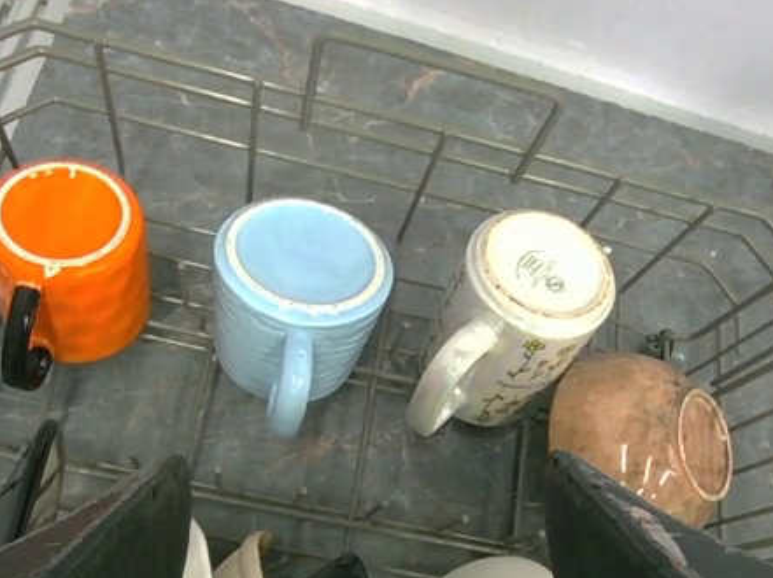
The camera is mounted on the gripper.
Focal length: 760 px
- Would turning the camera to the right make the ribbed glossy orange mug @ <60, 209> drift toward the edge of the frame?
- Yes
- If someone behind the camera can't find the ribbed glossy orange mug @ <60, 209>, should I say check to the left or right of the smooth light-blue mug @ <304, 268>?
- Left
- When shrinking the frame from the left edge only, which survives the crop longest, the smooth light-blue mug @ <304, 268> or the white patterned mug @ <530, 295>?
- The white patterned mug
